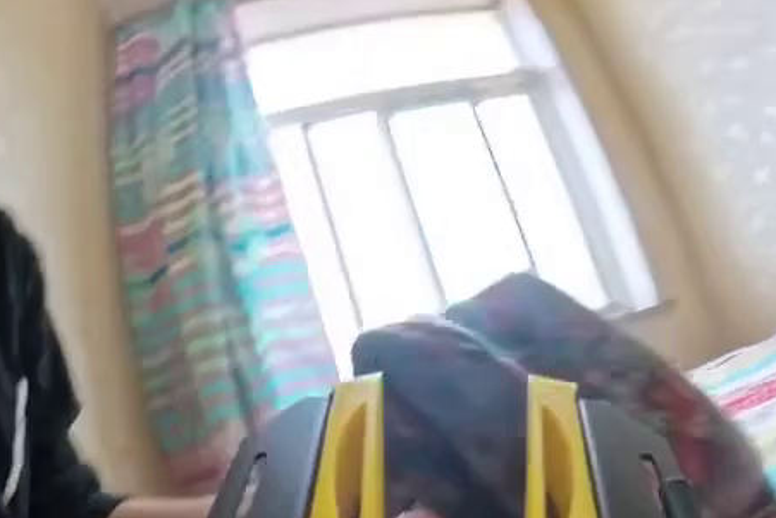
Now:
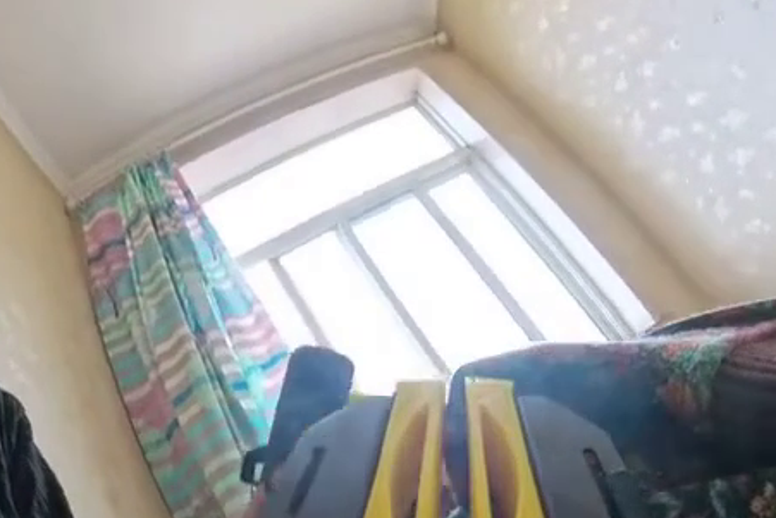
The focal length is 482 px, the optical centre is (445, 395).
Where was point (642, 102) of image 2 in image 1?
[721, 92]
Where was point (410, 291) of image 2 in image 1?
[431, 196]
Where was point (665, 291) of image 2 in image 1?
[674, 276]
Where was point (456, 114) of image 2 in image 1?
[533, 34]
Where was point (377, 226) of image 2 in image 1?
[416, 121]
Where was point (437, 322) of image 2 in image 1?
[447, 240]
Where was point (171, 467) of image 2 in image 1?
[149, 312]
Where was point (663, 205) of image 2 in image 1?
[704, 196]
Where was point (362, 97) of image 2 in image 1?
out of view
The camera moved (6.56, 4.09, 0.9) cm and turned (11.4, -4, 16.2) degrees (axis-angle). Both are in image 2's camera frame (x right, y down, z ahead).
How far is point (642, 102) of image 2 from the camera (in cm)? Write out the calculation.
Same point in image 1: (721, 92)
Lens distortion: too large to triangulate
Depth by eye ≈ 178.1 cm
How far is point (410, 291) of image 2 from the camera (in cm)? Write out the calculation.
Same point in image 1: (431, 196)
Lens distortion: too large to triangulate
Depth by eye ≈ 234.3 cm
